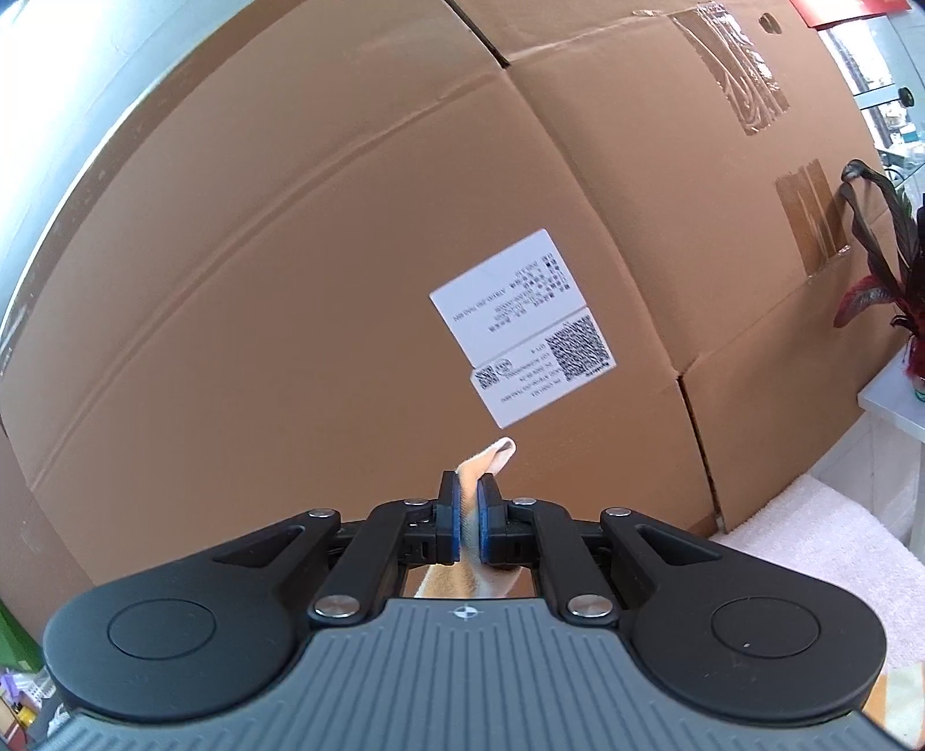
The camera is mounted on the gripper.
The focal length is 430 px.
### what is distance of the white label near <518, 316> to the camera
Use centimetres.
23.1 cm

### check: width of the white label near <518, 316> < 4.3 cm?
nope

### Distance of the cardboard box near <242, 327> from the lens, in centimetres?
24.8 cm

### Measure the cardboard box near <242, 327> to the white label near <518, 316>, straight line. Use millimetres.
173 mm

